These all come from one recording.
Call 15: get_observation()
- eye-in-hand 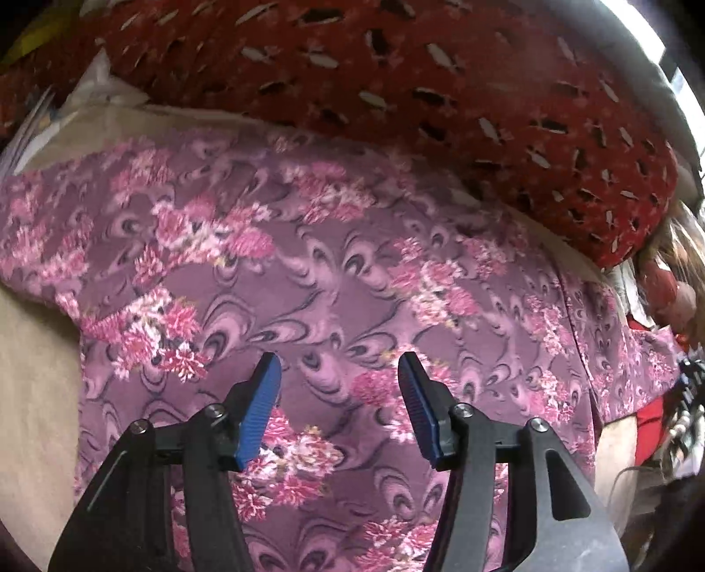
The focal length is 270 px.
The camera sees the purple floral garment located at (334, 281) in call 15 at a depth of 0.16 metres.
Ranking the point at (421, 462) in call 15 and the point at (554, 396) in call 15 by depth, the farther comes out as the point at (554, 396) in call 15.
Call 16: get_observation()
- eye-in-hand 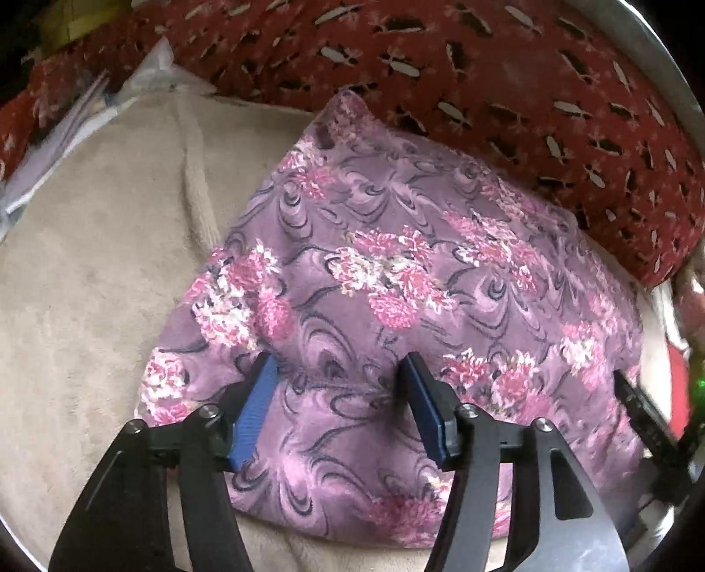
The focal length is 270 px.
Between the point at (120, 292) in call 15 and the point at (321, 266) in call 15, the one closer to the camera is the point at (120, 292) in call 15.
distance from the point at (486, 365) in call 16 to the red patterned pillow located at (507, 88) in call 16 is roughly 0.27 metres
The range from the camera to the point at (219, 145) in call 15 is 0.19 metres.
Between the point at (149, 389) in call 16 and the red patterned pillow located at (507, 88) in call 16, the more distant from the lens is the red patterned pillow located at (507, 88) in call 16.
